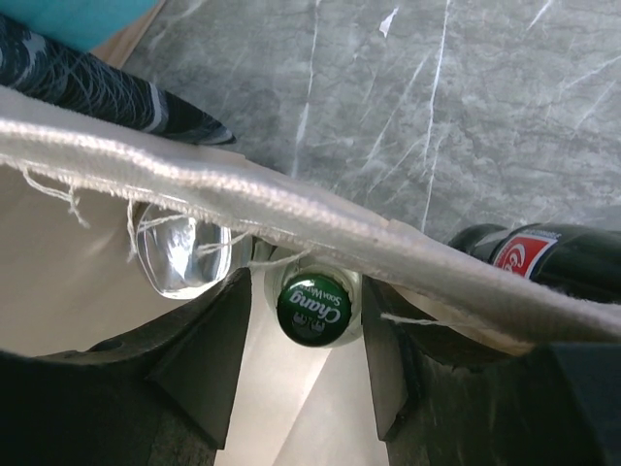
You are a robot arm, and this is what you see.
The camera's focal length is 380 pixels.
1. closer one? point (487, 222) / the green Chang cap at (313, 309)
Looks like the green Chang cap at (313, 309).
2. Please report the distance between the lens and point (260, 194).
About 7.1 cm from the camera.
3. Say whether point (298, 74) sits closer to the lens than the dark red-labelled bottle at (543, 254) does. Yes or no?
No
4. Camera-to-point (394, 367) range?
It's 8.0 cm away.
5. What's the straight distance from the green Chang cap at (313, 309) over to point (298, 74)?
Best guess: 22.8 cm.
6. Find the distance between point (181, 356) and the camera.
Its depth is about 7.7 cm.
